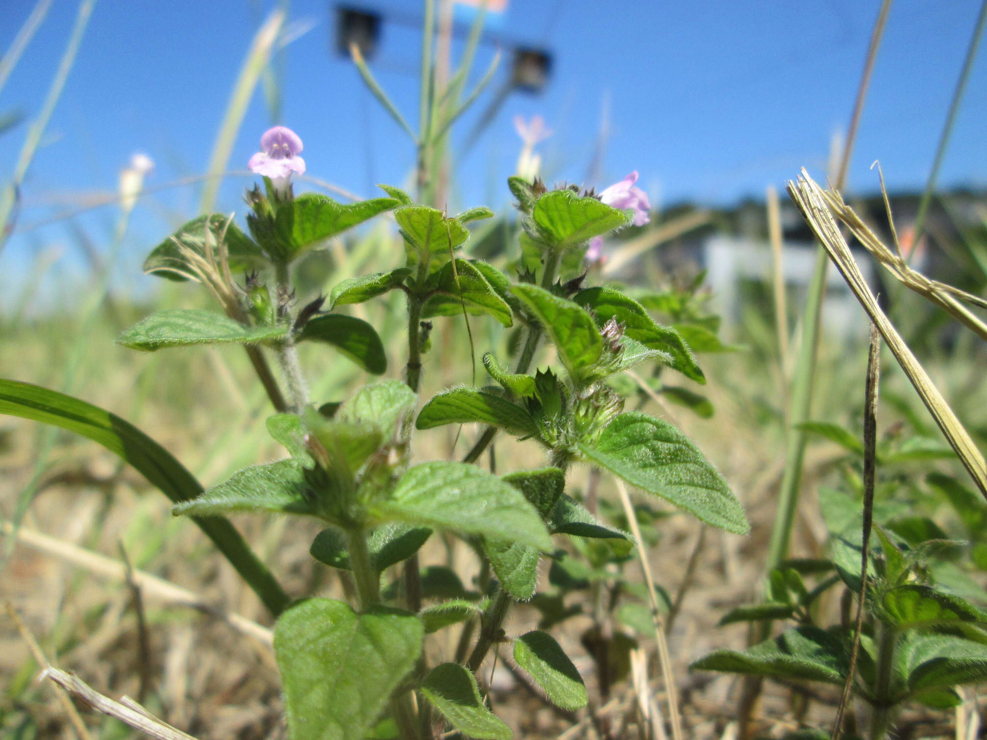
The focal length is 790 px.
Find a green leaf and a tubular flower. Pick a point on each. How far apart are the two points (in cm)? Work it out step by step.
Green leaf: at (466, 503), depth: about 10.1 cm
Tubular flower: at (278, 157), depth: about 14.0 cm
Difference in the image plane: about 6.5 cm
Depth difference = 14.0 - 10.1 = 3.9 cm
Total distance = sqrt(difference in the image plane^2 + depth difference^2) = sqrt(6.5^2 + 3.9^2) = 7.6 cm
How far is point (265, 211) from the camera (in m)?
0.14
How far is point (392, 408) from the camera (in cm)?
11.3
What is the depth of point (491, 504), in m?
0.10
